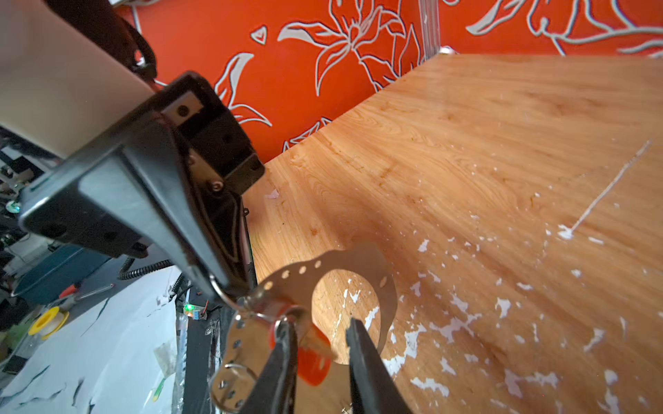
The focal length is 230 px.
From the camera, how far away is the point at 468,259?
26.7cm

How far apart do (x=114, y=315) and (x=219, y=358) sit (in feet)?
1.034

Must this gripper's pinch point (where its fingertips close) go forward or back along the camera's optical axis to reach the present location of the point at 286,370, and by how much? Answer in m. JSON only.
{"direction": "back", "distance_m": 0.024}

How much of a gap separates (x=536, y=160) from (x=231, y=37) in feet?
2.142

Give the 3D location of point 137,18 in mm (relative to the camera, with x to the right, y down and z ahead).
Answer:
(-395, -360, 487)

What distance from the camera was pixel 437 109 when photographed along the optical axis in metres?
0.512

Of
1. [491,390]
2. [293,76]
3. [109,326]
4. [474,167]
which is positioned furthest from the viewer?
[293,76]

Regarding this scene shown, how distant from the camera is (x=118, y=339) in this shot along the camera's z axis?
40.3 cm

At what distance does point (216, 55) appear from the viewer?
0.562 m

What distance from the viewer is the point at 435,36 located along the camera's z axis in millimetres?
727

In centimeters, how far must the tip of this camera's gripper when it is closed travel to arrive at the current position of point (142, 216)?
8.7

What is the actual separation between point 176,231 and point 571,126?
501mm

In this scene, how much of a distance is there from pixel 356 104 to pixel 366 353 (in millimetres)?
768

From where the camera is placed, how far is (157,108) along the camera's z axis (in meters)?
0.123

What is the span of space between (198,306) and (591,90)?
707 mm

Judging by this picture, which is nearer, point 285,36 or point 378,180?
point 378,180

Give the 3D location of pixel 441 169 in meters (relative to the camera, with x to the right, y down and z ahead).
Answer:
(0.193, -0.051, 0.384)

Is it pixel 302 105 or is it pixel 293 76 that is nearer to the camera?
pixel 293 76

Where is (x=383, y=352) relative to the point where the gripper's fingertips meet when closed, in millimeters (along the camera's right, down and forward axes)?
(60, 93, 142)

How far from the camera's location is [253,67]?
60.4 centimetres

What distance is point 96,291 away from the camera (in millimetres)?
537

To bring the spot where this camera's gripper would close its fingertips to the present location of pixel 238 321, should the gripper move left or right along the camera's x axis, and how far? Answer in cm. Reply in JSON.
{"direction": "left", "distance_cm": 3.6}

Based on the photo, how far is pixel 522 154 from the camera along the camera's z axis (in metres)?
0.339

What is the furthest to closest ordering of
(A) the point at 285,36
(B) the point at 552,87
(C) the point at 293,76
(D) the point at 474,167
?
1. (C) the point at 293,76
2. (A) the point at 285,36
3. (B) the point at 552,87
4. (D) the point at 474,167

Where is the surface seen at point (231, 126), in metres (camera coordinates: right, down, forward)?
(-0.056, -0.043, 0.141)

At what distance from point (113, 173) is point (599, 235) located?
39.5cm

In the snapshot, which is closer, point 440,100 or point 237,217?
point 237,217
